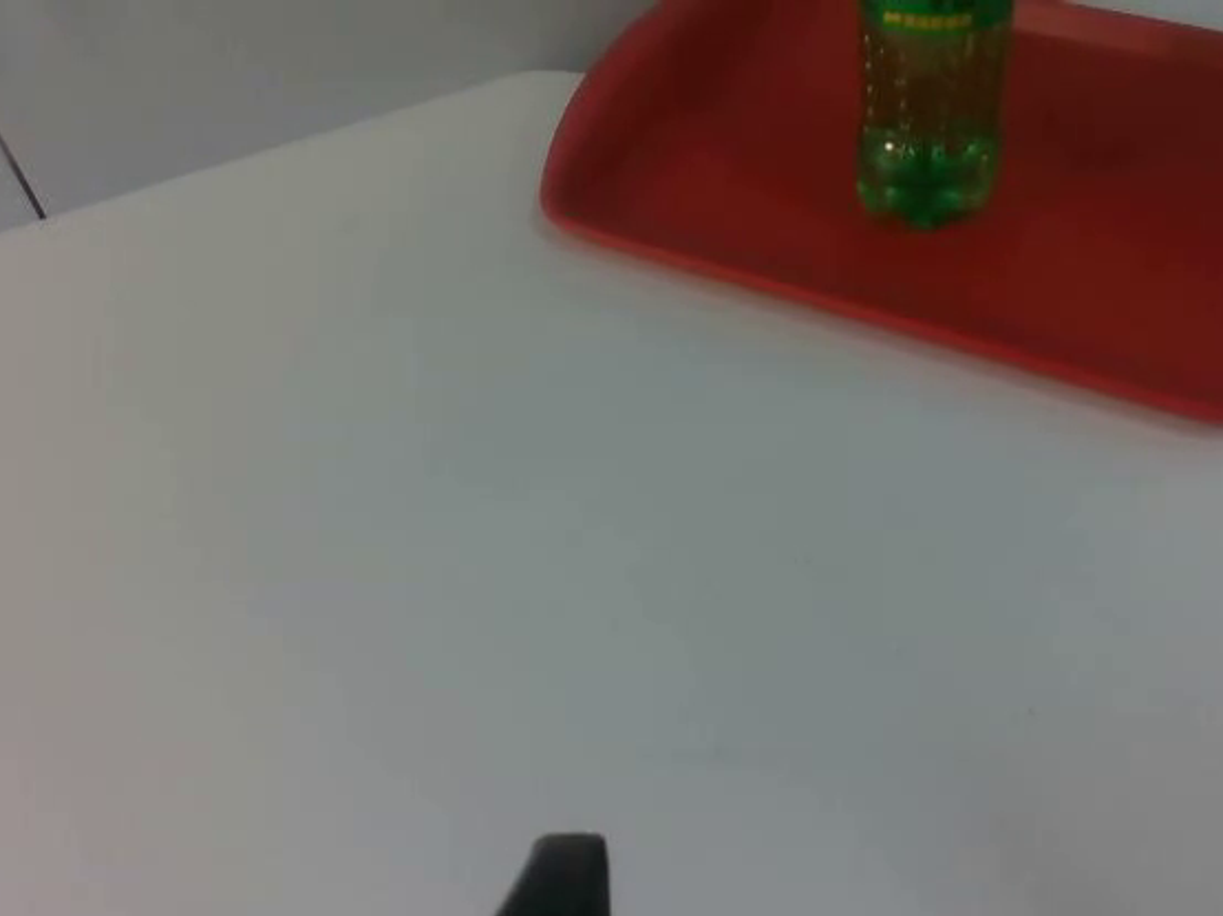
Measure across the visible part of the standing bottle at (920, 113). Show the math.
Real span ≈ 5.7 cm
Edge pixels: (863, 112), (998, 115)
Apparent span = √((998 - 863)² + (115 - 112)²) = 135 px
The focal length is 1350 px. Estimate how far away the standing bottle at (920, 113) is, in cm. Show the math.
Depth = focal length · real span / apparent span = 1350 · 5.7 / 135 = 57.0 cm
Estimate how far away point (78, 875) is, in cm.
45.4
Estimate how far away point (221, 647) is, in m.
0.509
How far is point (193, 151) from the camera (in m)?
0.705
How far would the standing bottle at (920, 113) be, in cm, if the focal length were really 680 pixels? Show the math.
Depth = focal length · real span / apparent span = 680 · 5.7 / 135 = 28.7 cm
